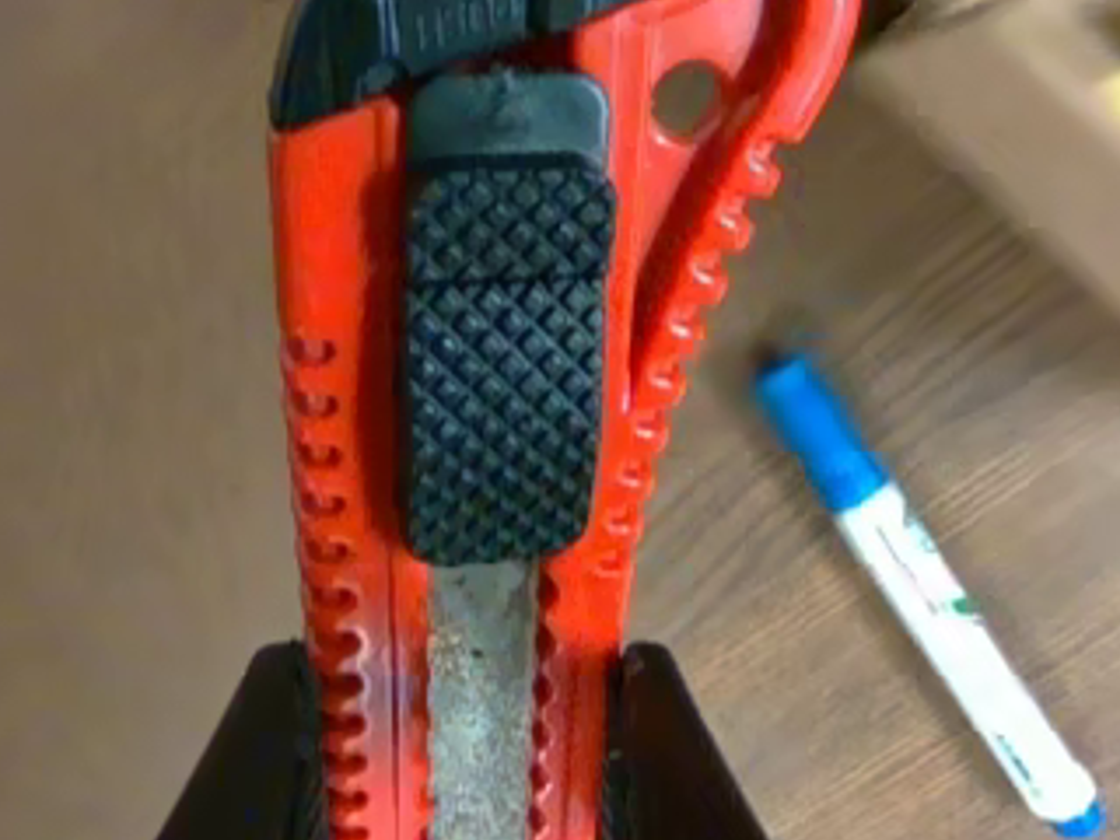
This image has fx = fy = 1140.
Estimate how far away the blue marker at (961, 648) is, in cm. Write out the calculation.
Real size ≈ 14.1 cm
Edge pixels: (771, 364), (1088, 838)
Apparent size = √((1088 − 771)² + (838 − 364)²) = 570 px
Distance = focal length × real size ÷ apparent size = 1140 × 14.1 ÷ 570 = 28.2 cm
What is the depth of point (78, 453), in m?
0.310
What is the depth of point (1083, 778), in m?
0.276
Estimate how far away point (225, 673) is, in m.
0.313
